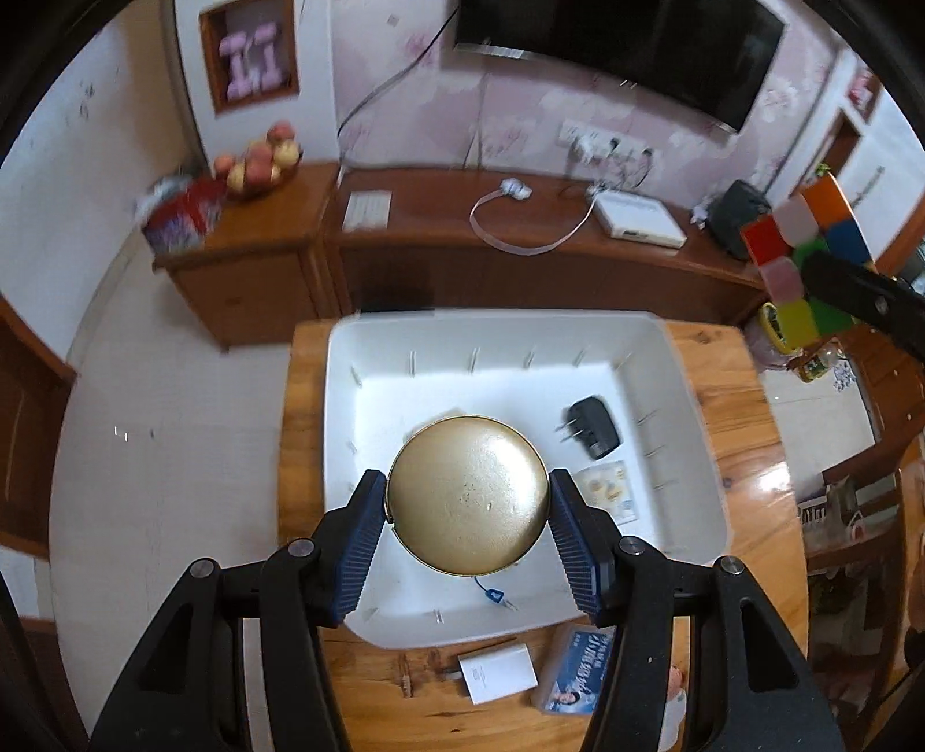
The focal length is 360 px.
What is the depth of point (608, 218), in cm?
93.0
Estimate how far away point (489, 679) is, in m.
0.20
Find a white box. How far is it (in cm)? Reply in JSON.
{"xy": [498, 671], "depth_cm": 20.6}
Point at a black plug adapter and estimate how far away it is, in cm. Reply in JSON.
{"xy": [593, 428], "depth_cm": 31.1}
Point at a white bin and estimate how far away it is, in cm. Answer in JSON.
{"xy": [677, 374], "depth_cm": 28.7}
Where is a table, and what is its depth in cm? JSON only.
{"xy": [746, 440], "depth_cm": 35.5}
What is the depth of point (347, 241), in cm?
84.4
